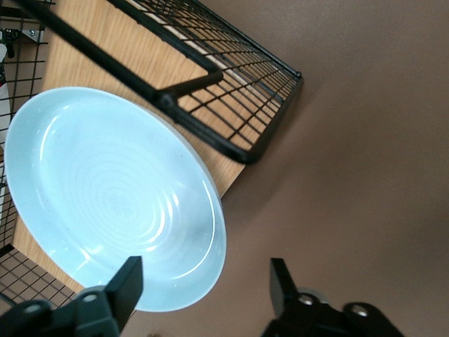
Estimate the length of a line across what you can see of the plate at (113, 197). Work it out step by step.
True span ≈ 16.6 cm
Opposite edges: (14, 116), (217, 279)
Span in the image = √((217 − 14)² + (279 − 116)²) = 260 px
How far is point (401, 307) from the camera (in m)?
0.364
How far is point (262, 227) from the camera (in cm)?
38.2
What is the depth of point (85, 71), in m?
0.181
